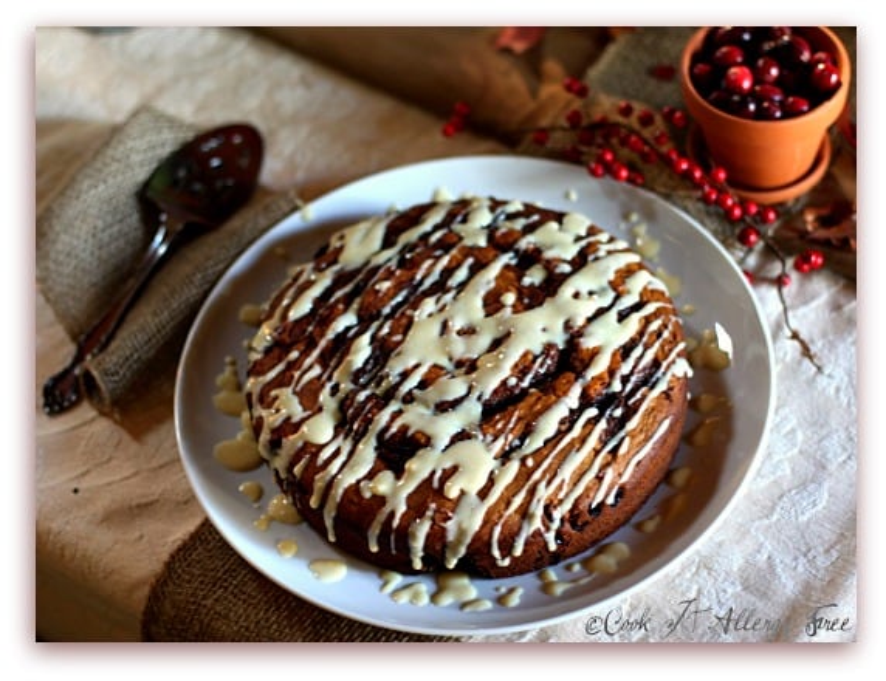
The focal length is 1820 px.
- Estimate depth: the spot at (446, 499).
A. 1925 mm
B. 896 mm
C. 4135 mm
D. 417 mm
- B
- The white ceramic plate at (519, 184) is how far from the camera?
A. 2325 mm
B. 496 mm
C. 1074 mm
D. 229 mm
- C
- camera to the burlap cloth at (120, 242) distance pls
A. 767 mm
B. 1089 mm
- B
